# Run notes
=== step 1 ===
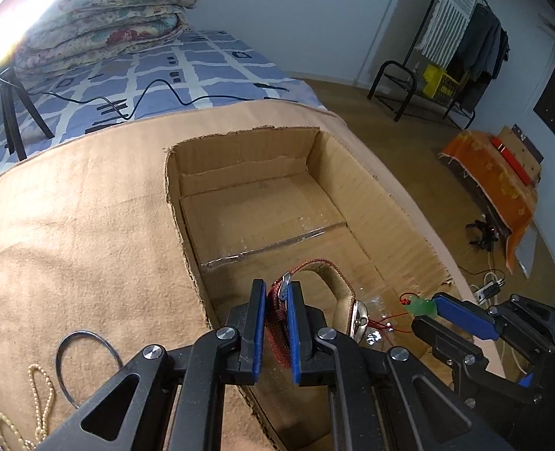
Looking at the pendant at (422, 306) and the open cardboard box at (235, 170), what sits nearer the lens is the pendant.
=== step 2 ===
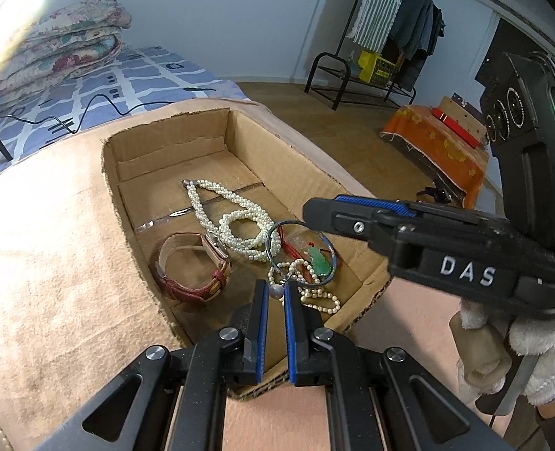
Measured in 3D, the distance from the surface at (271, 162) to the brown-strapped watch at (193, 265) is 14 centimetres.
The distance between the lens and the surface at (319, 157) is 37 centimetres.
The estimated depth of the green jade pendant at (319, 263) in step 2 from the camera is 21 centimetres.
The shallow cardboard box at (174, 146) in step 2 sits 25 centimetres from the camera.
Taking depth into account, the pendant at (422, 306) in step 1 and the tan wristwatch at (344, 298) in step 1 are 6 centimetres apart.
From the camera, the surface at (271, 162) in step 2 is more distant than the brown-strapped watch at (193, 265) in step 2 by 7 centimetres.
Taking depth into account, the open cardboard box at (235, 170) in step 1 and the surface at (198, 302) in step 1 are 13 centimetres apart.
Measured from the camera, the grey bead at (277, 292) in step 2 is 12 centimetres away.
